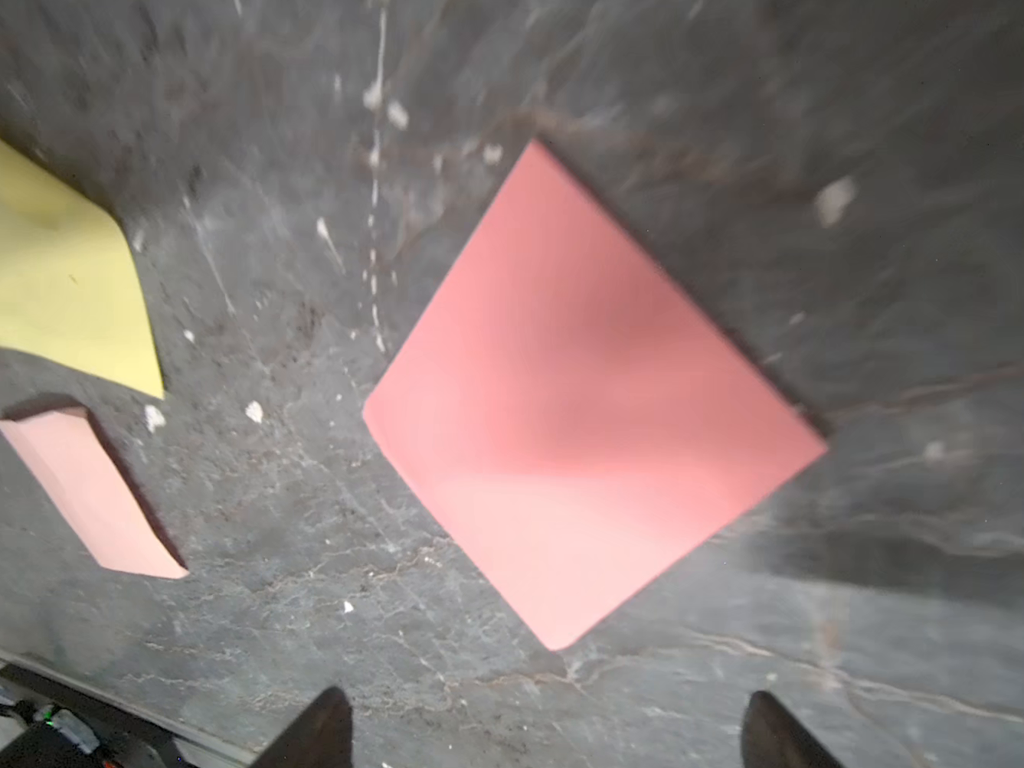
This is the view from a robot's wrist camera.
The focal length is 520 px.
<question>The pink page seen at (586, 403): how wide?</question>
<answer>8.0 cm</answer>
